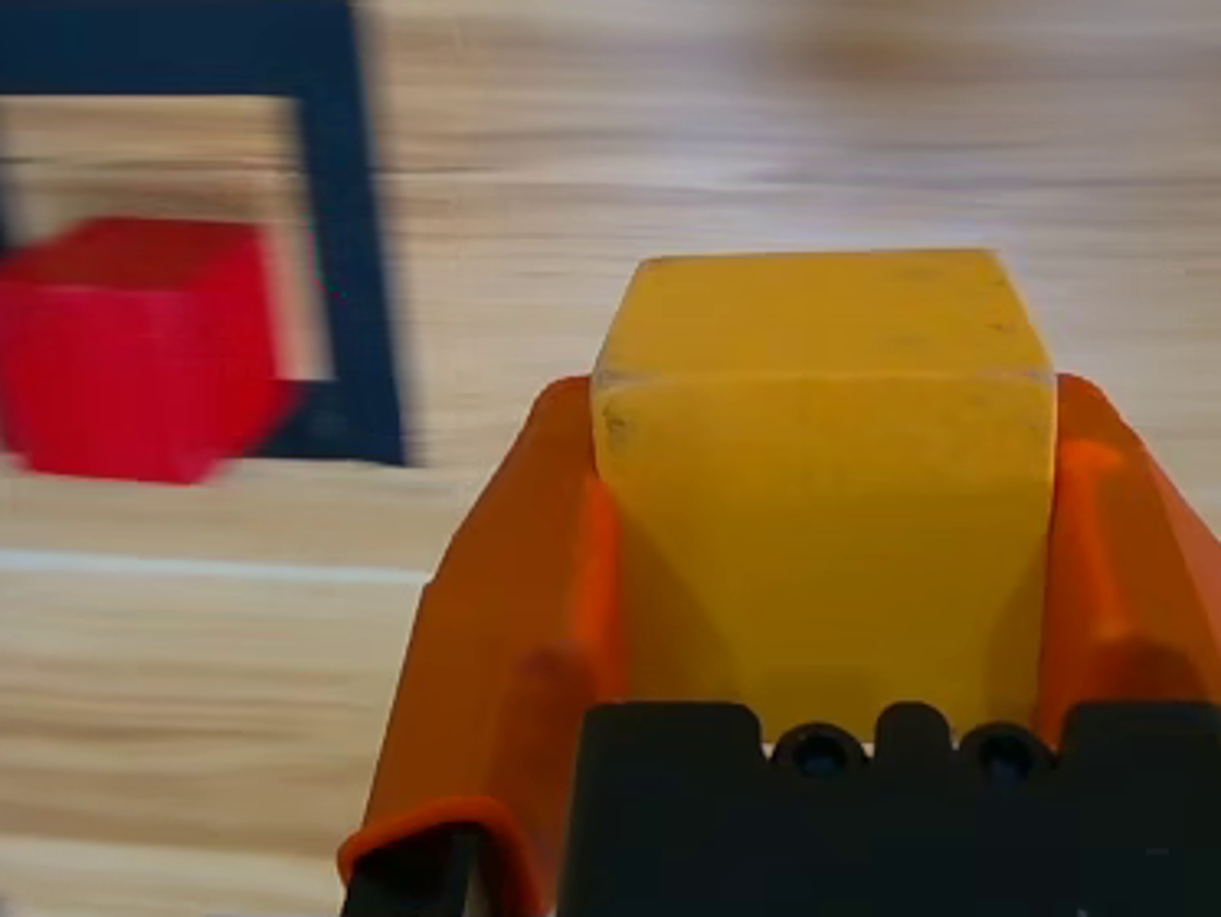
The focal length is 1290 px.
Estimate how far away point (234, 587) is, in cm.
30.2
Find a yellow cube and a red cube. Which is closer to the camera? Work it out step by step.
Yellow cube: at (820, 424), depth ≈ 11.9 cm
Red cube: at (129, 342), depth ≈ 23.4 cm
Comparison: 11.9 < 23.4
Closer to the camera: yellow cube
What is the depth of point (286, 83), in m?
0.25
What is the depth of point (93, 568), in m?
0.30
